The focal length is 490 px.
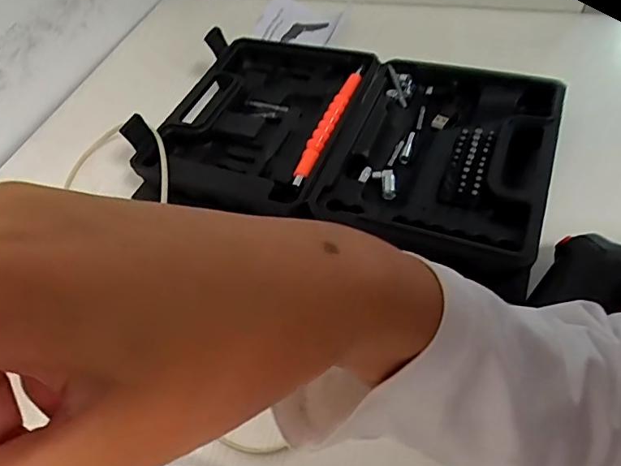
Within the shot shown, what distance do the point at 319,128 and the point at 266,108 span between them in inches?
3.21

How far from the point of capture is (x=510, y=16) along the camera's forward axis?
0.628 m

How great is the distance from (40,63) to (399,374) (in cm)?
55.3

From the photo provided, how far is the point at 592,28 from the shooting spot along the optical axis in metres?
0.541

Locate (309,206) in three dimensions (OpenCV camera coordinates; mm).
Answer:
(-1, -20, 373)

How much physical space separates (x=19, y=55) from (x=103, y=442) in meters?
0.538

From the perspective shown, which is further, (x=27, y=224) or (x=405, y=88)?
(x=405, y=88)

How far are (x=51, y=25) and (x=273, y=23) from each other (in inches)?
10.03

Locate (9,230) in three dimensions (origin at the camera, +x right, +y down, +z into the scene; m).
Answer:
(-0.057, -0.001, 0.093)

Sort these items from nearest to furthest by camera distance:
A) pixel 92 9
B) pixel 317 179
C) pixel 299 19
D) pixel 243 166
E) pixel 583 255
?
1. pixel 583 255
2. pixel 317 179
3. pixel 243 166
4. pixel 92 9
5. pixel 299 19

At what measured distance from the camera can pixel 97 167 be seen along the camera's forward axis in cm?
49.0

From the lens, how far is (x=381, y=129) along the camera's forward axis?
43.5cm

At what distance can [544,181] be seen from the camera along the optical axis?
37.4 centimetres

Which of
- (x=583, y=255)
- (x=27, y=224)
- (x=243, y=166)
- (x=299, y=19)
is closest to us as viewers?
(x=27, y=224)

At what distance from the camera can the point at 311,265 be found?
12.0 cm

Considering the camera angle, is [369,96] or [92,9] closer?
[369,96]

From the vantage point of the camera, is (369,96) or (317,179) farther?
(369,96)

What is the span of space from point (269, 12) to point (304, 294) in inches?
23.78

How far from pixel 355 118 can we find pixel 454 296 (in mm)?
315

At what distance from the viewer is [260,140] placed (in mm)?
451

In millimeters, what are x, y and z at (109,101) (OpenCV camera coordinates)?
(-266, -173, 643)

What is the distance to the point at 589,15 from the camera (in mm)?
538

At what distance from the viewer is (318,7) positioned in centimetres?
66.7
